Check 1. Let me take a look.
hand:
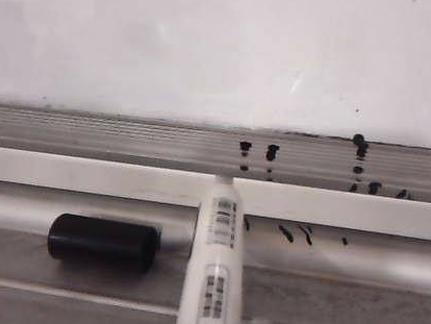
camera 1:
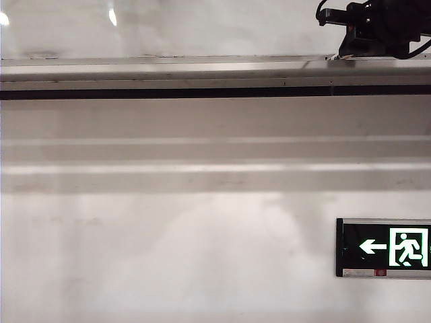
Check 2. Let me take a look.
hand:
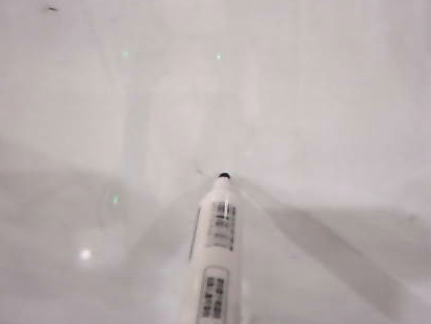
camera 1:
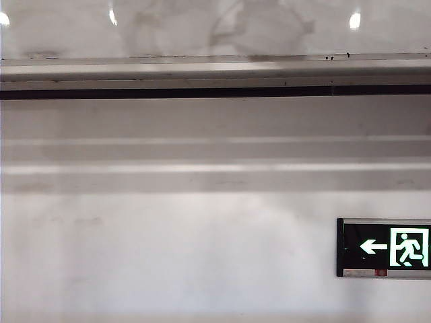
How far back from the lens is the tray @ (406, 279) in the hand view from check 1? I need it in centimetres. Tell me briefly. Somewhere near 14.2 centimetres.
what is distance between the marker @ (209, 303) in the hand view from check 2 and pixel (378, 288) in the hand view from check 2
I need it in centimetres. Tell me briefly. approx 9.7 centimetres
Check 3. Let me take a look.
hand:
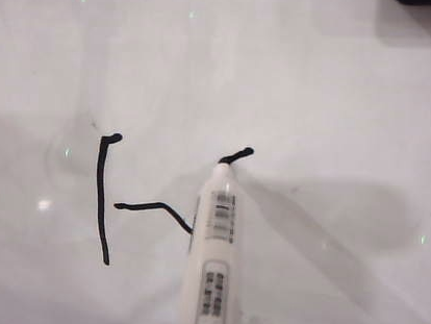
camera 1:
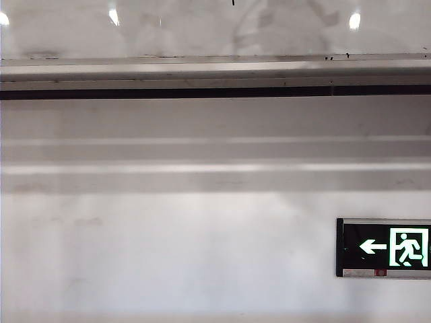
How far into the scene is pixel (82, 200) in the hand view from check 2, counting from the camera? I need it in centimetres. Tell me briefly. Depth: 21.6 centimetres.
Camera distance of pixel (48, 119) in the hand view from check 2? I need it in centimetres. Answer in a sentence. The depth is 20.6 centimetres.
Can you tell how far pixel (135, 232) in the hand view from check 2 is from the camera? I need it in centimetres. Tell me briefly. 21.2 centimetres from the camera.
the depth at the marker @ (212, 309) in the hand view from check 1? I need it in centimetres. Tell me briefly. About 10.8 centimetres from the camera.
